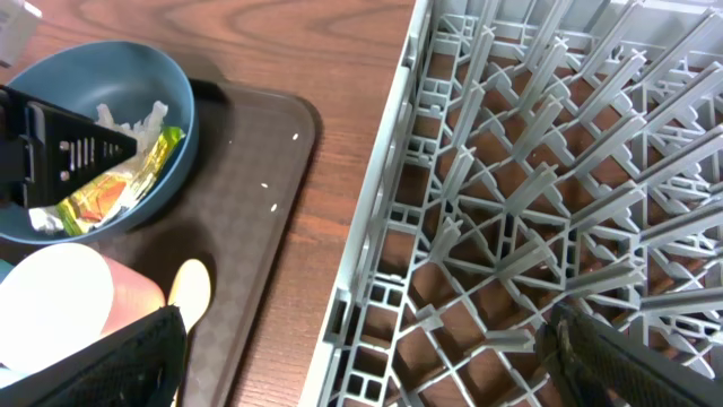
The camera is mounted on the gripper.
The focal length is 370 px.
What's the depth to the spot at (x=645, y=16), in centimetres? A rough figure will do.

around 33 cm

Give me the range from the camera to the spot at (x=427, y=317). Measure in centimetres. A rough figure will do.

around 27 cm

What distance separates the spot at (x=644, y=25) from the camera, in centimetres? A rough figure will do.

around 34 cm

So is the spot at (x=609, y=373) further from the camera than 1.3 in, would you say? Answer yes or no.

yes

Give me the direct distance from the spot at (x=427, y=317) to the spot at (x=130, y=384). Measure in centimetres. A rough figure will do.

around 22 cm

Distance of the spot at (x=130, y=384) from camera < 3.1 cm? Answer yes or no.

no

